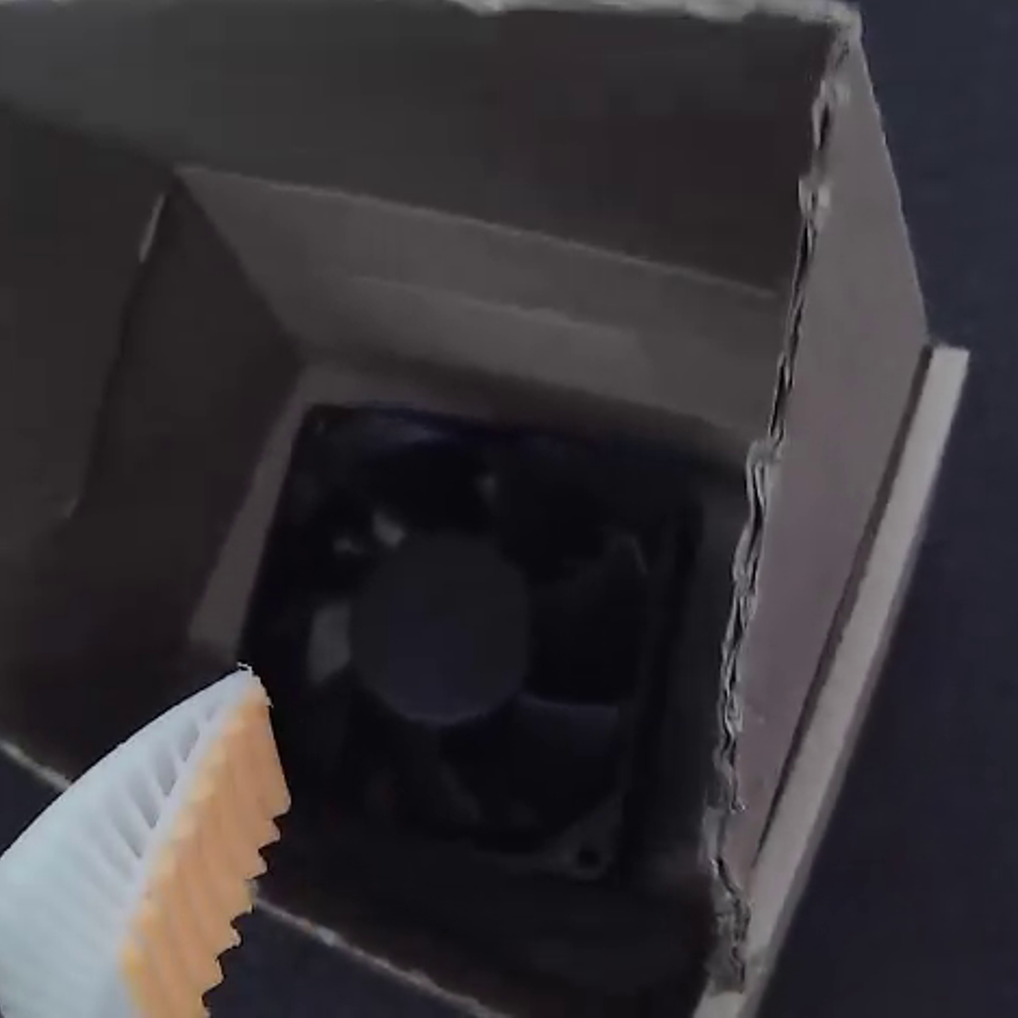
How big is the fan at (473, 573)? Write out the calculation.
Actual size ≈ 9.5 cm
Endpoints: (407, 829), (510, 432)
Apparent size = sqrt((510 - 407)^2 + (829 - 432)^2) = 410 px
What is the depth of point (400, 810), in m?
0.252
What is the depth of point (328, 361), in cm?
31.0
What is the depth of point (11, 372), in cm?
20.6
